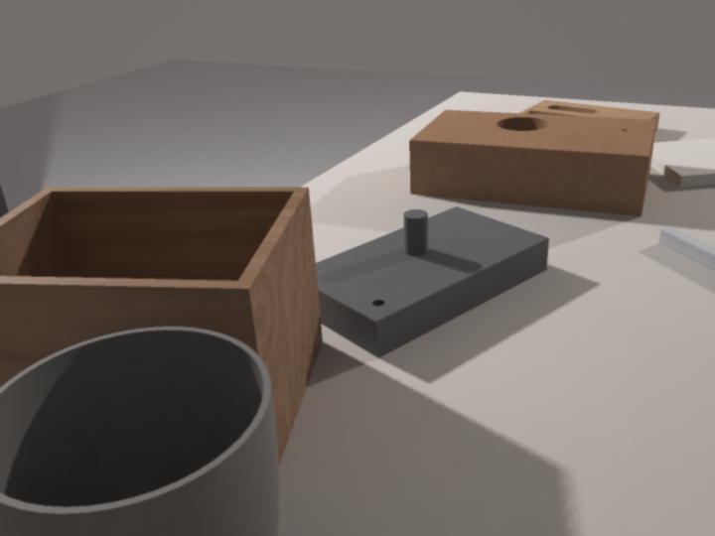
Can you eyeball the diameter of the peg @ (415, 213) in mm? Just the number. 15
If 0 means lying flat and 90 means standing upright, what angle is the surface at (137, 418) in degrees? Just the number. 86
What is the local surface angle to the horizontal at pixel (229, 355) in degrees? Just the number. 90
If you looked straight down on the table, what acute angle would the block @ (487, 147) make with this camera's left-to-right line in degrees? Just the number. 23
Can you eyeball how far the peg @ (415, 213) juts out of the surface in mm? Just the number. 26
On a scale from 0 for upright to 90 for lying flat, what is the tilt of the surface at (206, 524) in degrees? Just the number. 2
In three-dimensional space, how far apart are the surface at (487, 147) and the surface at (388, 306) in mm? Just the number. 225
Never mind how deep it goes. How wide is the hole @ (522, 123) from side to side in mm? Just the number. 44
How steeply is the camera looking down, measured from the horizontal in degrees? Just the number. 27
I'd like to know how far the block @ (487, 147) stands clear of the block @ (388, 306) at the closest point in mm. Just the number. 72
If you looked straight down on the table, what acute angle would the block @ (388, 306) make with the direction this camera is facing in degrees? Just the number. 52
